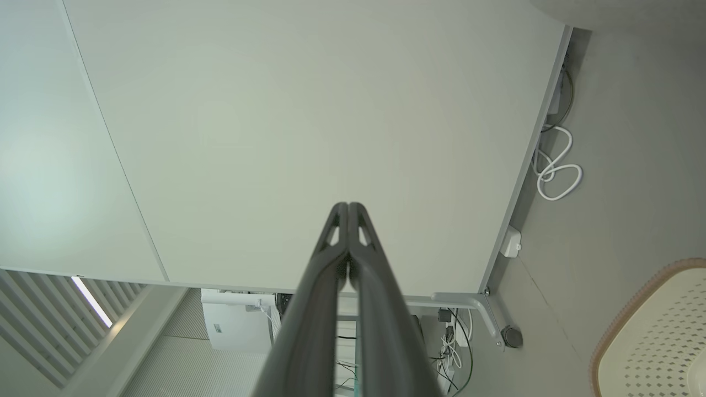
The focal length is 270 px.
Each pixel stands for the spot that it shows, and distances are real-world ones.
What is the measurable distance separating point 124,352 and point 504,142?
3.217m

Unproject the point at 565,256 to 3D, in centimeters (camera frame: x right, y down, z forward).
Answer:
(55.1, 15.0, 67.5)

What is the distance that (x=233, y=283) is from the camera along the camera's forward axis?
3.340 feet

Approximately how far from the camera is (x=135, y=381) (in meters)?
2.242

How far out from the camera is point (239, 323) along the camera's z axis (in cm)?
129.1

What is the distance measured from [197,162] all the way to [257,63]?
13.14 inches

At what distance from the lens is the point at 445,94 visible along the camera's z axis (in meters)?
0.656

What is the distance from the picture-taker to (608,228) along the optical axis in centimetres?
54.9

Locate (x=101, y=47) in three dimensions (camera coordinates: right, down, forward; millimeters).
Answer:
(-590, -359, 616)

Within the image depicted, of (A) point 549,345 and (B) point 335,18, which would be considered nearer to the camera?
(B) point 335,18

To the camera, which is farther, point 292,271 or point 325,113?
point 292,271

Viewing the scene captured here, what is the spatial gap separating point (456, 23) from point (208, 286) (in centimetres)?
115.1

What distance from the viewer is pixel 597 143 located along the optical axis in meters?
0.582

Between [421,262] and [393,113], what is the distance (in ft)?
1.708

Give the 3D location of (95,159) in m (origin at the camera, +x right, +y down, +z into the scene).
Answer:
(-0.740, -0.110, 0.767)

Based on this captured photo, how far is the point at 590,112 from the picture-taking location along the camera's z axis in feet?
1.970

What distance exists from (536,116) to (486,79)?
0.169 m

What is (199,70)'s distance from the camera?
0.643 m

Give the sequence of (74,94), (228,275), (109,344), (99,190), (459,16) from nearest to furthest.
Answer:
(459,16), (74,94), (99,190), (228,275), (109,344)

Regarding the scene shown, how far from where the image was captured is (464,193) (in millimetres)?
790

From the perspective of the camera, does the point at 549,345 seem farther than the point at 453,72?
Yes

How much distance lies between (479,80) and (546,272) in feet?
1.820

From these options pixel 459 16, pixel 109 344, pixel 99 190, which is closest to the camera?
pixel 459 16
